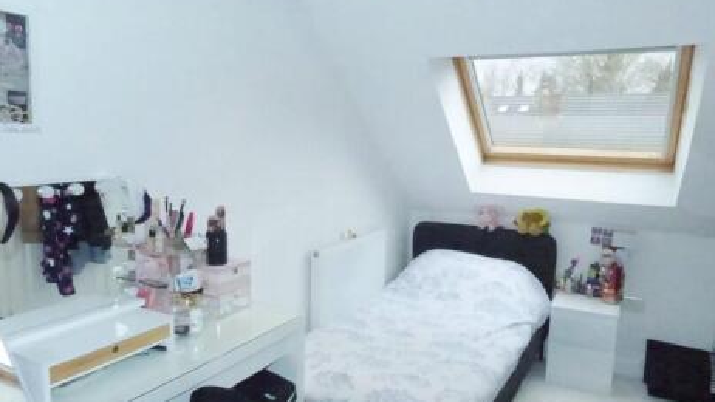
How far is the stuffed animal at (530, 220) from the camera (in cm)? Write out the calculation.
Edge pixels: (514, 222), (550, 222)
Real span ≈ 24.1 cm
Apparent span = 550 − 514 = 36 px
Focal length ≈ 520 px
Distance = focal length × real span ÷ apparent span = 520 × 24.1 ÷ 36 = 348.1 cm
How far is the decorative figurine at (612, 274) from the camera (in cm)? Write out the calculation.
Edge pixels: (613, 246), (612, 302)
Real span ≈ 33.5 cm
Apparent span = √((613 − 612)² + (302 − 246)²) = 56 px
Distance = focal length × real span ÷ apparent span = 520 × 33.5 ÷ 56 = 311.1 cm
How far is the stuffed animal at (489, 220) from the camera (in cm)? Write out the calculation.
Edge pixels: (476, 217), (505, 217)
Real span ≈ 19.9 cm
Apparent span = 505 − 476 = 29 px
Distance = focal length × real span ÷ apparent span = 520 × 19.9 ÷ 29 = 356.8 cm
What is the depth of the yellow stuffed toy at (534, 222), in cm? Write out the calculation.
Edge pixels: (514, 222), (550, 222)
Real span ≈ 24.2 cm
Apparent span = 550 − 514 = 36 px
Distance = focal length × real span ÷ apparent span = 520 × 24.2 ÷ 36 = 349.6 cm
